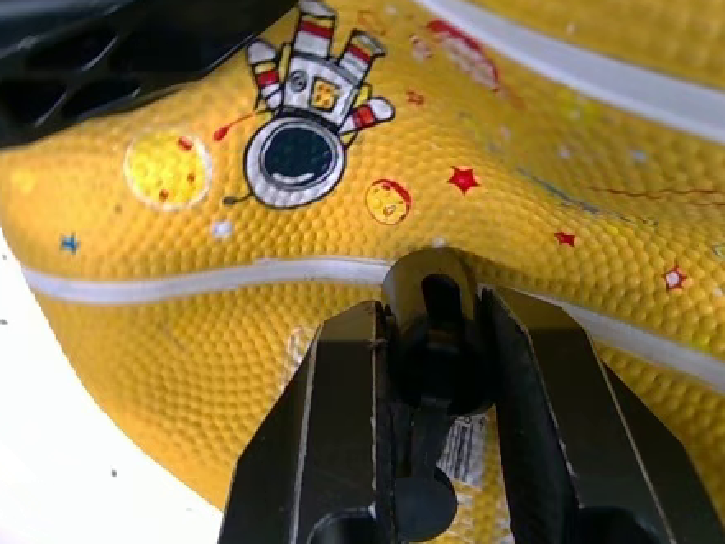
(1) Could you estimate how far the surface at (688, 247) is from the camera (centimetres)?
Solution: 8.4 centimetres
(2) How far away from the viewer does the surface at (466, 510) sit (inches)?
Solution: 4.1 inches
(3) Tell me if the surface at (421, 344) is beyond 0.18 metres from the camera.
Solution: No
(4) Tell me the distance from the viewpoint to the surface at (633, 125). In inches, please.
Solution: 2.5 inches
